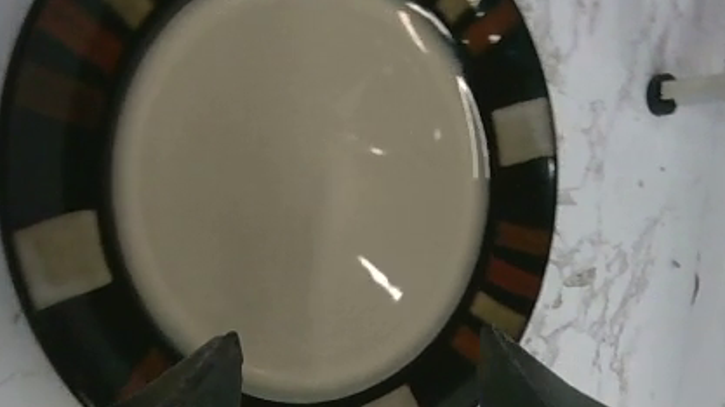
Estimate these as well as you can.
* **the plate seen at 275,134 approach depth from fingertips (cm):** 10.8
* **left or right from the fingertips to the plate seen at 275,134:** left
